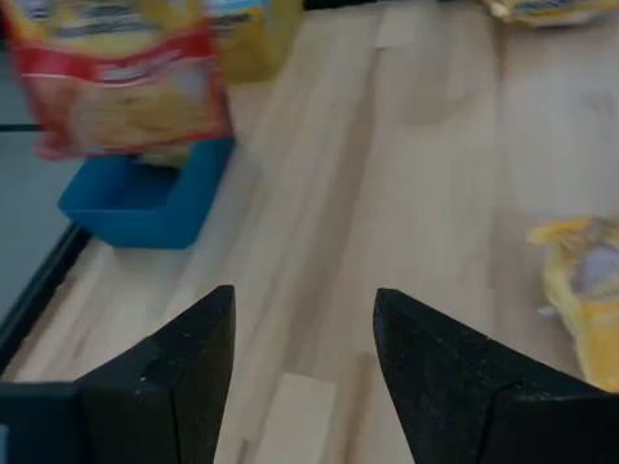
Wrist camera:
Q1. Along the approach direction, how far is the blue bin @ (136,219) past the fingertips?
1. 0.371m 2. 0.788m 3. 0.541m 4. 0.255m
A1. 4

Q2. What lateral and vertical jog brings the TCP onto the line toward the yellow crinkly ramen packet @ (116,58)?
1. right by 0.123m, up by 0.074m 2. right by 0.123m, down by 0.074m 3. left by 0.123m, down by 0.074m 4. left by 0.123m, up by 0.074m
A2. 4

Q3. Along the tool's pointing axis, how far past the tip is the yellow crinkly ramen packet @ (116,58)?
1. 0.228m 2. 1.045m 3. 0.488m
A3. 1

